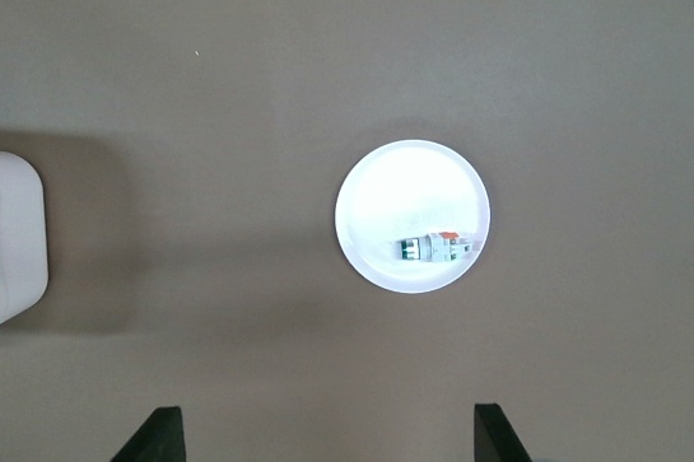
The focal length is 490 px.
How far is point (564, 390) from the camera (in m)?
0.64
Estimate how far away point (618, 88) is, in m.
0.58
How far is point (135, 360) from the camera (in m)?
0.64
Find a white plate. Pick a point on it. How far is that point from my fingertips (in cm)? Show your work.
Where the fingertips would meet: at (329, 414), depth ≈ 16.4 cm
White plate: at (414, 189), depth ≈ 59.7 cm
Forward = object depth - fingertip depth = 59.7 - 16.4 = 43.3 cm
Right of the fingertips ≈ 7.4 cm
Down from the fingertips ≈ -11.5 cm
Total distance = √(forward² + right² + down²) = √(43.3² + 7.4² + (-11.5)²) = 45.4 cm
